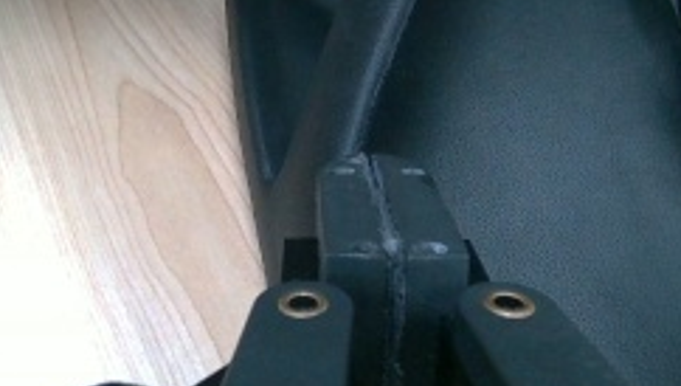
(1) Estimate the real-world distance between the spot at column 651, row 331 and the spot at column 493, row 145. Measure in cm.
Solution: 5.8
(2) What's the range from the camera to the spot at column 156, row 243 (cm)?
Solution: 16.5
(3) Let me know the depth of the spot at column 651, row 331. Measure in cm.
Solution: 12.2
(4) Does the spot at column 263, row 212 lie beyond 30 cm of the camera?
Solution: no
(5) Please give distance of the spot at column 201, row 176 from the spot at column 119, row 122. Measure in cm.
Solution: 3.5
